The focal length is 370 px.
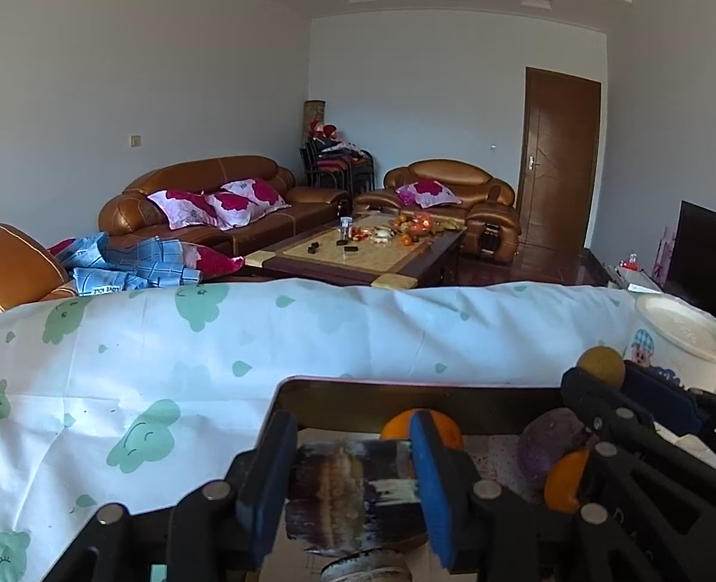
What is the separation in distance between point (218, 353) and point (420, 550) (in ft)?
0.61

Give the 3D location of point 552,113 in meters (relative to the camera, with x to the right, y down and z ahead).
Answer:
(2.172, -2.063, 3.359)

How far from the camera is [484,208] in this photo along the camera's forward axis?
3.19m

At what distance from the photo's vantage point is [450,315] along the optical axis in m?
0.28

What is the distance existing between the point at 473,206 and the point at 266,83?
255.1 centimetres

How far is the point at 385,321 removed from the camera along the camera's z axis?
270 millimetres

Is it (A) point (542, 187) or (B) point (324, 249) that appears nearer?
(B) point (324, 249)

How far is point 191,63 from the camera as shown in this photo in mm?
2506

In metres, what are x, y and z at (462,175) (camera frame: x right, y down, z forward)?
(1.080, -1.218, 3.589)

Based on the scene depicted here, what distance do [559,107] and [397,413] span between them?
14.442ft

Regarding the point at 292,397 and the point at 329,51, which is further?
the point at 329,51

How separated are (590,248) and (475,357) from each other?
4.28m

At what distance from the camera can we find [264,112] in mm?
3553

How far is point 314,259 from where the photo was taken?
5.077ft

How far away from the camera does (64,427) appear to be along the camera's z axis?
0.20m

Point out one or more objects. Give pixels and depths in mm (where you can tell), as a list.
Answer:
- dark metal tray (423, 389): 203 mm
- orange (405, 425)

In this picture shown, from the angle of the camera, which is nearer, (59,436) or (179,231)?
(59,436)

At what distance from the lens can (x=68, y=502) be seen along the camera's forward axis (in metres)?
0.14
